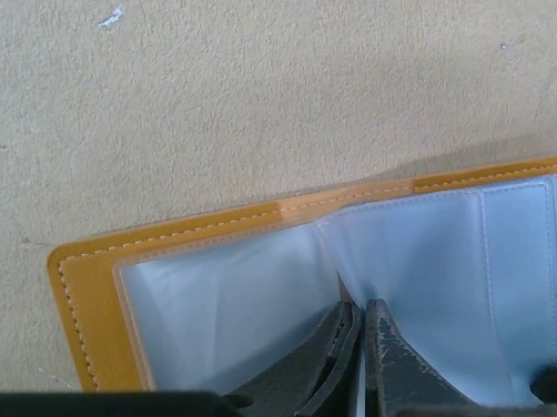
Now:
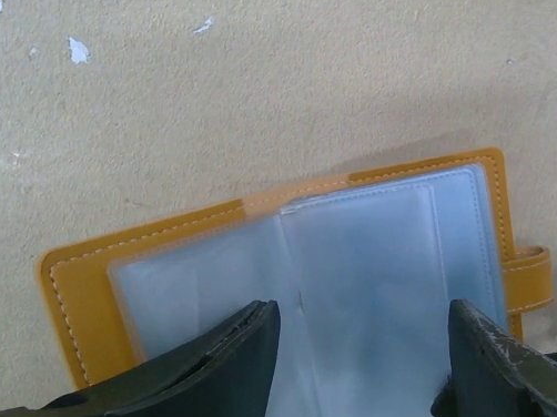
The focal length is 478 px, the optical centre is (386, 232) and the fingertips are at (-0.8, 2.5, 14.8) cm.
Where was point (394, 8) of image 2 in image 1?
out of view
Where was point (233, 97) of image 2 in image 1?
[157, 105]
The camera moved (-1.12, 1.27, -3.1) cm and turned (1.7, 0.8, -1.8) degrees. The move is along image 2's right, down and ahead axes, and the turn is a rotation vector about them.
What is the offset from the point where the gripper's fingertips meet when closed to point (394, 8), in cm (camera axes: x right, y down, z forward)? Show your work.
Same point in image 1: out of view, so can't triangulate
Depth ~ 17.3 cm
Right of the camera = (x - centre x) * depth / focal length = (394 - 386) * 17.3 / 478 = 0.3 cm
Down from the camera = (y - centre y) * depth / focal length = (8 - 232) * 17.3 / 478 = -8.1 cm
Offset = (right, down, depth) - fingertips = (0.3, -8.1, 17.3) - (-0.8, 2.5, 14.8) = (1.1, -10.6, 2.5) cm
Between the fingers? no
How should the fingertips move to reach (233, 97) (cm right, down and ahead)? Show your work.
Same point in image 1: (157, 105)
Lens distortion: small
Without the rotation = (157, 105) rotated by (-1.7, -0.8, 1.8) degrees = (154, 112)
Disparity in x = 154 - 233 = -79 px
Pixels from centre = 154 - 386 = -232 px
Depth = (focal length * move right - pixels from centre * move ahead) / disparity = (478 * (-1.12) - (-232) * (-3.1)) / (-79) = (-535.36 - 719.2) / (-79) = -1254.56 / (-79) = 15.9 cm
Right of the camera = (x - centre x) * depth / focal length = (233 - 386) * 15.9 / 478 = -5.1 cm
Down from the camera = (y - centre y) * depth / focal length = (97 - 232) * 15.9 / 478 = -4.5 cm
Offset = (right, down, depth) - fingertips = (-5.1, -4.5, 15.9) - (-0.8, 2.5, 14.8) = (-4.3, -7.0, 1.1) cm
Between the fingers? no
